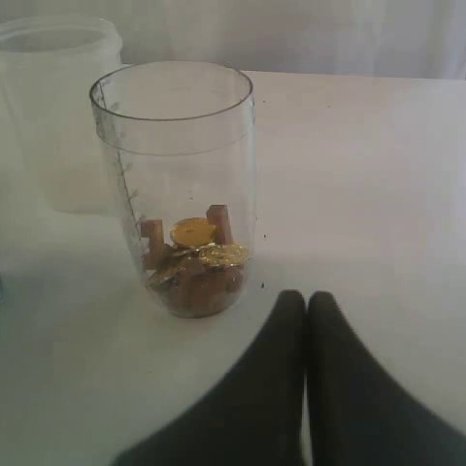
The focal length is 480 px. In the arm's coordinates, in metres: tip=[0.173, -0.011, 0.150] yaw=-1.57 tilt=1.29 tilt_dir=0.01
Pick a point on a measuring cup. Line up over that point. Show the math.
Measuring cup: pixel (175, 185)
Spot straight below the gripper: below the picture
Error right in the picture ~ -0.070 m
Error up in the picture ~ 0.142 m
Picture right, in the arm's axes = (cos(yaw), sin(yaw)) = (cos(-1.57), sin(-1.57)) = (0.001, -1.000)
Picture up, in the arm's axes = (-sin(yaw), cos(yaw)) = (1.000, 0.001)
Move = error right * picture right + error up * picture up = -0.070 * (0.001, -1.000) + 0.142 * (1.000, 0.001) = (0.142, 0.070) m
Target = tip + move = (0.173, -0.011) + (0.142, 0.070) = (0.315, 0.059) m
Distance to move = sqrt(0.142**2 + 0.070**2) = 0.158 m
Already lined up (within 0.02 m)? 0.158 >= 0.02, so no
